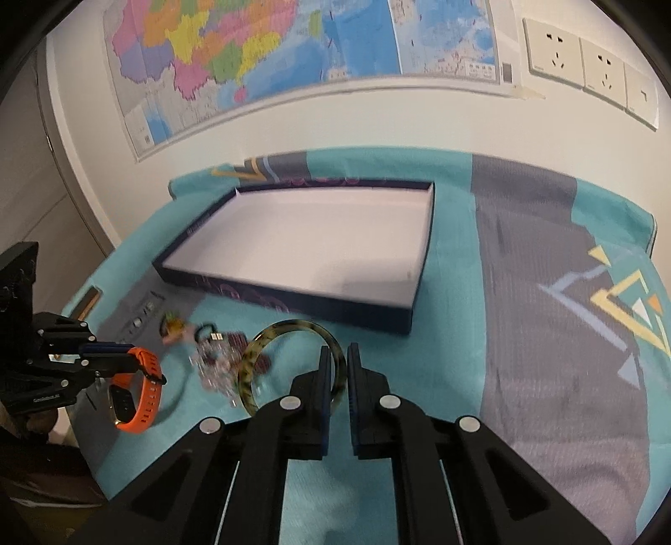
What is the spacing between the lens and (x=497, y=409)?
119 mm

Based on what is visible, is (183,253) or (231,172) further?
(231,172)

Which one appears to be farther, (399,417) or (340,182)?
(340,182)

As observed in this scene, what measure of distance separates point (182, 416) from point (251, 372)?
0.282 ft

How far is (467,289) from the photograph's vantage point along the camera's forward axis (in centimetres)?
18.5

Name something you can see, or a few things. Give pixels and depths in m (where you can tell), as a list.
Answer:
- wall map (273, 63)
- watch (144, 400): 0.124 m
- mottled yellow-brown bangle (256, 352)

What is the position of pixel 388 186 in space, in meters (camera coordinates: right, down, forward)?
(0.061, -0.121, 0.281)

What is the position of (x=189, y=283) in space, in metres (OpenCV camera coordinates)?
(-0.156, -0.007, 0.241)

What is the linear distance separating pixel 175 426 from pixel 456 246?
0.284 m

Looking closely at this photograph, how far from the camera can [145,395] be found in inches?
4.95

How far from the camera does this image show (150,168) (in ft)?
1.826

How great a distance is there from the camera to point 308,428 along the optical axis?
0.231 feet

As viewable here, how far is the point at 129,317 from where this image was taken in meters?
0.241

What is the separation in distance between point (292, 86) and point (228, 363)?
39.5cm

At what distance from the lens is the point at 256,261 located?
25.8cm

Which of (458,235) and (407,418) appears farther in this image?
(458,235)

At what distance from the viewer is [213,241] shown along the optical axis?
31.0cm
